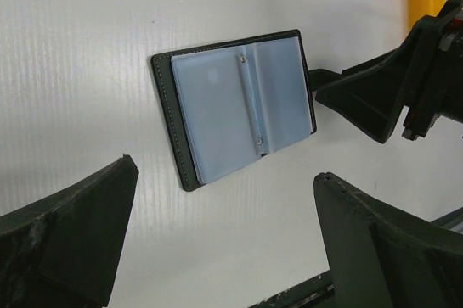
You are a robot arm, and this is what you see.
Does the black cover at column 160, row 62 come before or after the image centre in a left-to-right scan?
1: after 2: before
2: before
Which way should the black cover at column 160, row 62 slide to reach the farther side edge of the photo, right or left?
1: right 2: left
1: right
